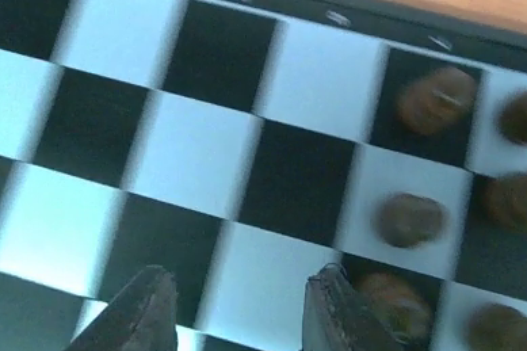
From the fingertips, the distance to the dark pawn at 432,103 comes to three inches.
From the fingertips, the distance to the chessboard at 50,110 comes to four inches.
